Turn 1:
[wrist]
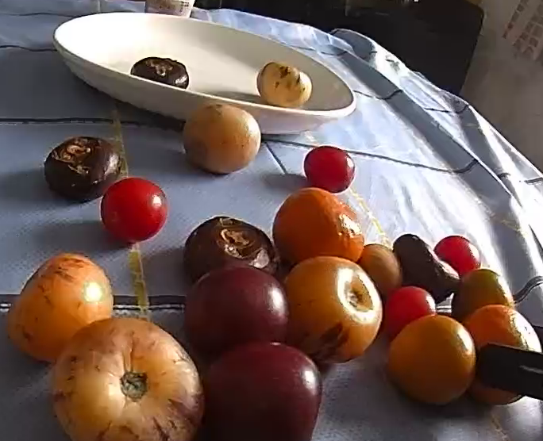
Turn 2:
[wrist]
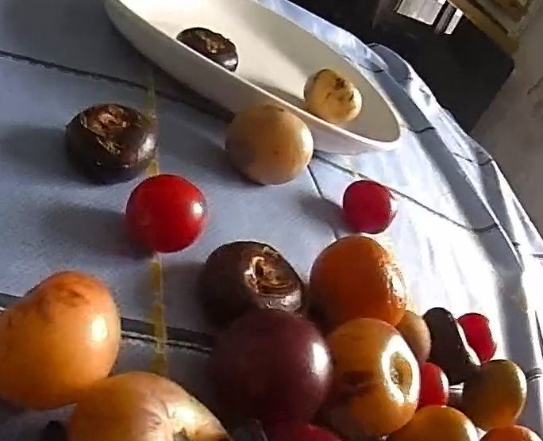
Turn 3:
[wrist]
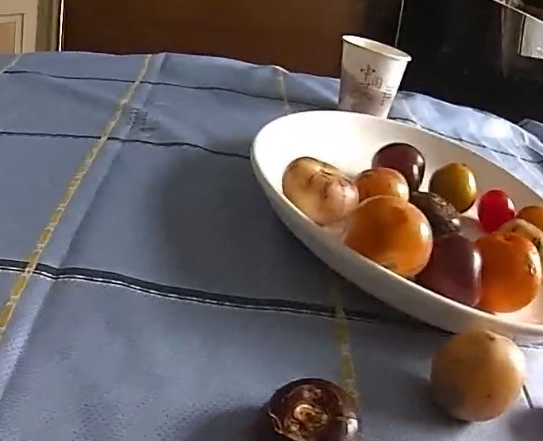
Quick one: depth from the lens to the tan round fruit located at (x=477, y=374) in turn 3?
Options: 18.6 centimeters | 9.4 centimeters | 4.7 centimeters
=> 18.6 centimeters
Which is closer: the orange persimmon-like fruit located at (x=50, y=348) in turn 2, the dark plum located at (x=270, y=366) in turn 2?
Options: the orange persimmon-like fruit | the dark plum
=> the orange persimmon-like fruit
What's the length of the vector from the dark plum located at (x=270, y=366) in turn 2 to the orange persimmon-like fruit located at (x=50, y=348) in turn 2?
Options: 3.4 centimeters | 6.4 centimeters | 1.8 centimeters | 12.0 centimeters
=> 6.4 centimeters
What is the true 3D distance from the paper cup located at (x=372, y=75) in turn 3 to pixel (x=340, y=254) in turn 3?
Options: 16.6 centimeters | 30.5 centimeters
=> 30.5 centimeters
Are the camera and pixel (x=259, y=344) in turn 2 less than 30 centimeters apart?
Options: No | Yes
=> Yes
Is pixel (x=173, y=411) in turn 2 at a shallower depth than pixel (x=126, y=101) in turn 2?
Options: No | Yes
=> Yes
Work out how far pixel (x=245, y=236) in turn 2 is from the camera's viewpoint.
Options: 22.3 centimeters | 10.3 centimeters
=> 22.3 centimeters
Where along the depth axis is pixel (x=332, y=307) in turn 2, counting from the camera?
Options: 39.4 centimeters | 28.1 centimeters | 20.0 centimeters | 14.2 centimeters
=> 20.0 centimeters
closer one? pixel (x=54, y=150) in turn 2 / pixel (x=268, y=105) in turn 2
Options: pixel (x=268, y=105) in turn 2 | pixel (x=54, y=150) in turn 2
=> pixel (x=54, y=150) in turn 2
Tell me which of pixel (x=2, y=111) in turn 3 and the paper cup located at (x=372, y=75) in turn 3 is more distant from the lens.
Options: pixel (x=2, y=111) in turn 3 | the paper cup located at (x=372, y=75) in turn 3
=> the paper cup located at (x=372, y=75) in turn 3
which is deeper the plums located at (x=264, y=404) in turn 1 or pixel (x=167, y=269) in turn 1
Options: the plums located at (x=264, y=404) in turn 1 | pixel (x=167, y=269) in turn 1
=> pixel (x=167, y=269) in turn 1
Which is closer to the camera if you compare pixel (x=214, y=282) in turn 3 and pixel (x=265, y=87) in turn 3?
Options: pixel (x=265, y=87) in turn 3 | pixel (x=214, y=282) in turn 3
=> pixel (x=214, y=282) in turn 3
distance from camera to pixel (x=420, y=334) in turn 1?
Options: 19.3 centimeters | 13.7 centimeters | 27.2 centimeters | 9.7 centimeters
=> 19.3 centimeters
